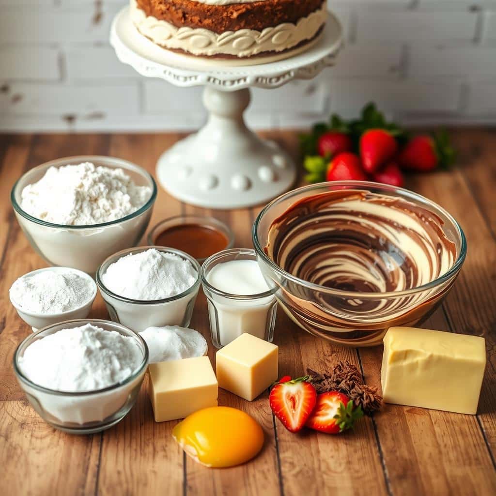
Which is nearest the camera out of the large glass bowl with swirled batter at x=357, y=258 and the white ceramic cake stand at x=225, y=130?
That would be the large glass bowl with swirled batter.
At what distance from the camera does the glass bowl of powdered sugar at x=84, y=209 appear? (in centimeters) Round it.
95 cm, roughly.
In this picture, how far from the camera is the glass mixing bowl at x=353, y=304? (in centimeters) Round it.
88 cm from the camera.
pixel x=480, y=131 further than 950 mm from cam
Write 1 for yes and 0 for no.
1
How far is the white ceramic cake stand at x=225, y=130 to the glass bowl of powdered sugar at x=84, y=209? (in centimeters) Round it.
Somewhere around 25 cm.
